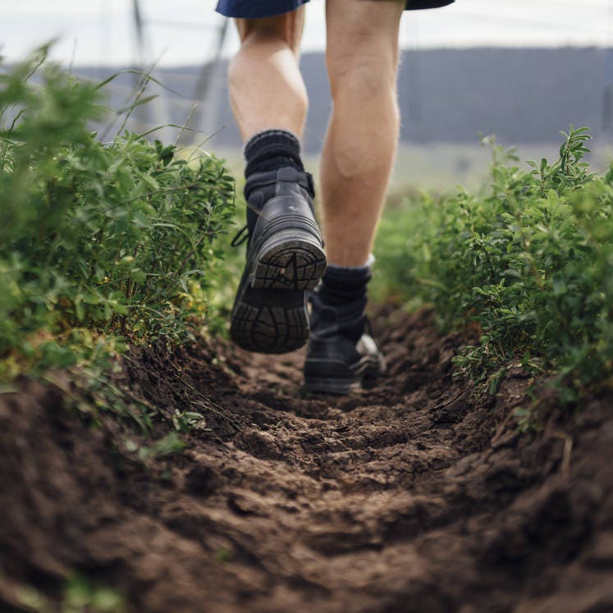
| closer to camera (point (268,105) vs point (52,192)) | Point (52,192) |
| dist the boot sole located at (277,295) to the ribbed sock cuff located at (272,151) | 0.22 meters |
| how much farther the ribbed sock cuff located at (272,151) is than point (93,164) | 0.44 meters |
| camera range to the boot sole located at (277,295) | 1.79 meters |
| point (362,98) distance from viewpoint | 1.82 meters |
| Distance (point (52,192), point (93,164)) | 0.06 meters |
